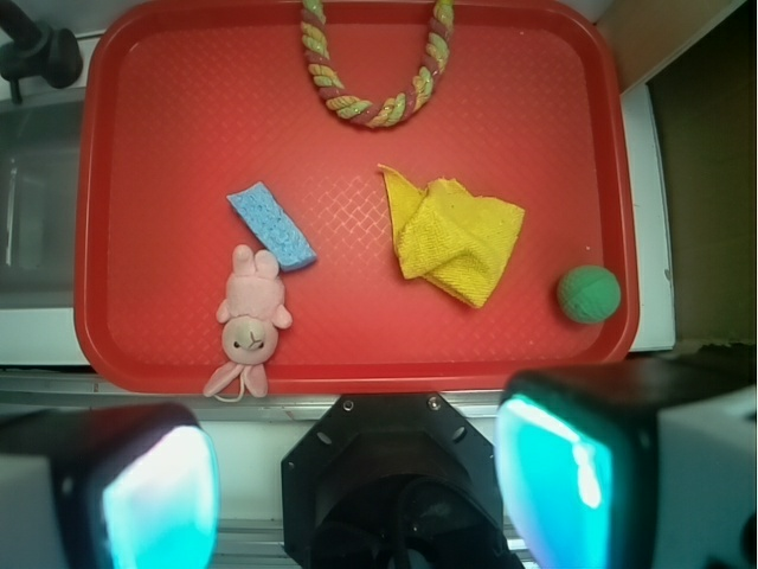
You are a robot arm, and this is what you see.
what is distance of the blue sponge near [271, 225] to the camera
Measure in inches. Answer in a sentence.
In this image, the depth of the blue sponge near [271, 225] is roughly 10.3 in.
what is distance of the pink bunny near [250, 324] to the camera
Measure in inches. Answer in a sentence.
In this image, the depth of the pink bunny near [250, 324] is roughly 9.7 in.
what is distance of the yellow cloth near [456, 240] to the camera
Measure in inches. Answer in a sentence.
In this image, the depth of the yellow cloth near [456, 240] is roughly 9.6 in.
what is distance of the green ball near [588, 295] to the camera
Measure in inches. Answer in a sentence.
In this image, the depth of the green ball near [588, 295] is roughly 10.5 in.
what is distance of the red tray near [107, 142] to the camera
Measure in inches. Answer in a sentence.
In this image, the depth of the red tray near [107, 142] is roughly 11.1 in.
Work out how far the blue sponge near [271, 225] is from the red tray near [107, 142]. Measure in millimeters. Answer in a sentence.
The segment joining the blue sponge near [271, 225] and the red tray near [107, 142] has a length of 149 mm.
